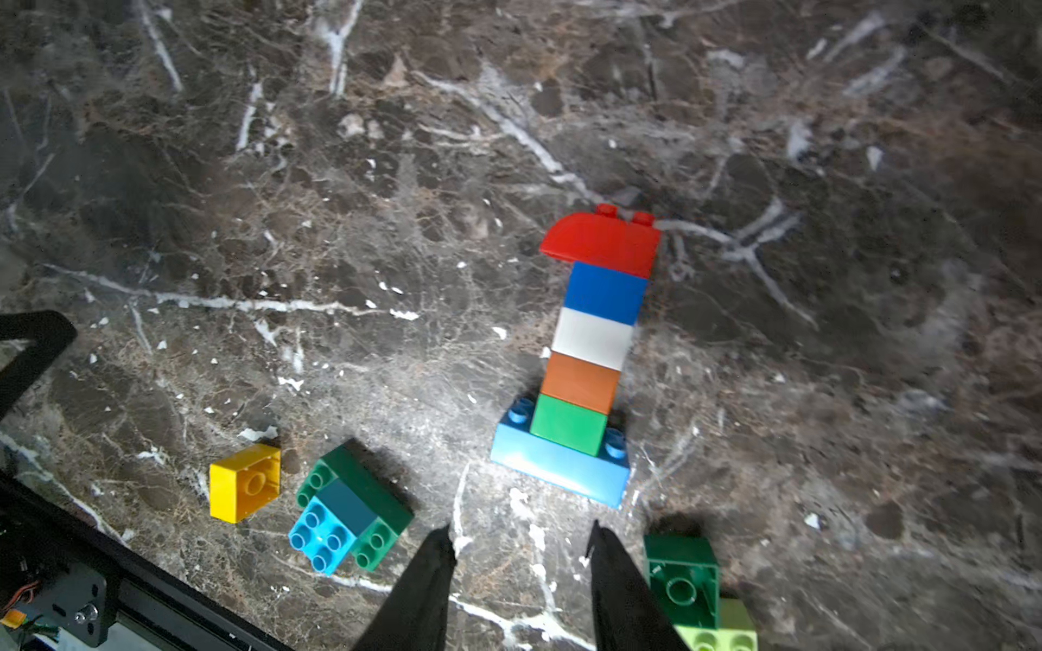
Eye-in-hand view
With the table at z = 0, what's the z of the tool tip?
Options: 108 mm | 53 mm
108 mm

